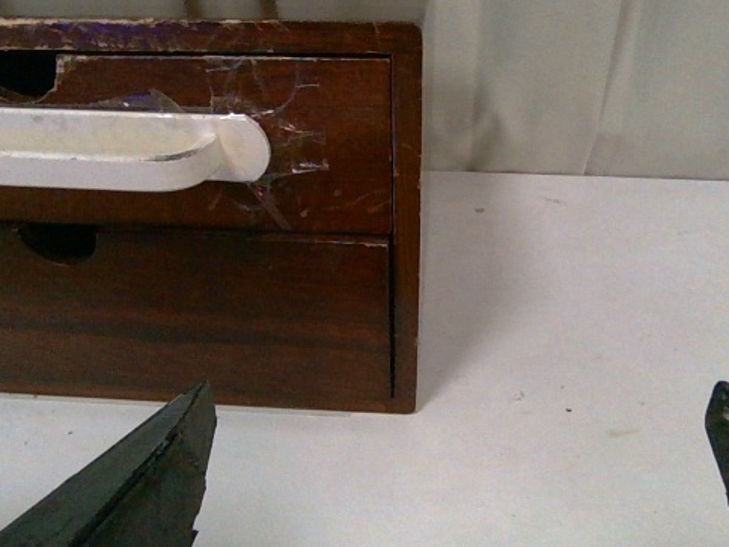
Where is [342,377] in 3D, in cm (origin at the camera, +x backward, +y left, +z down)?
(-33.6, 1.2, 5.8)

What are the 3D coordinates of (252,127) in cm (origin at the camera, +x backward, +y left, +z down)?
(-25.7, 4.8, -6.2)

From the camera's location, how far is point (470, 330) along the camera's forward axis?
420 mm

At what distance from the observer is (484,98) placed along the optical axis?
22.82 inches

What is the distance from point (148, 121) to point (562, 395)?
0.276 metres

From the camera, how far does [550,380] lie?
0.375 m

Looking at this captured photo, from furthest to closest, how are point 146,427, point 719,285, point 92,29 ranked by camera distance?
point 719,285
point 92,29
point 146,427

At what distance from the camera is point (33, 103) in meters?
0.270

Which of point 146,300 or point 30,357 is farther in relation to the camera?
point 30,357

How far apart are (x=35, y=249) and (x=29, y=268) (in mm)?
14

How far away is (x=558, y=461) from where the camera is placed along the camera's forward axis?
0.322m

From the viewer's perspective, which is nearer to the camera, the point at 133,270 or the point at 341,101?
the point at 341,101

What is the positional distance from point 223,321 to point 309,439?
8.2cm

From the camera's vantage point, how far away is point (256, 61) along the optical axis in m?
0.245

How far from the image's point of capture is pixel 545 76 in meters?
0.556

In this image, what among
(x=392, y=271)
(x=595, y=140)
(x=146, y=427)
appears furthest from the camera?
(x=595, y=140)

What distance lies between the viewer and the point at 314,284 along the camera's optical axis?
298 millimetres

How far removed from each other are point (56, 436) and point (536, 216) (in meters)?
0.424

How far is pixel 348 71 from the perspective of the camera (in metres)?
0.242

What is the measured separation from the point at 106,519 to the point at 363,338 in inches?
9.65

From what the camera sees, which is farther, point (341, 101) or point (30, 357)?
point (30, 357)

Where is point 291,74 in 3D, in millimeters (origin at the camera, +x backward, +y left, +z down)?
(-246, 30, -82)

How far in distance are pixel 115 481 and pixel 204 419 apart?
0.023 metres
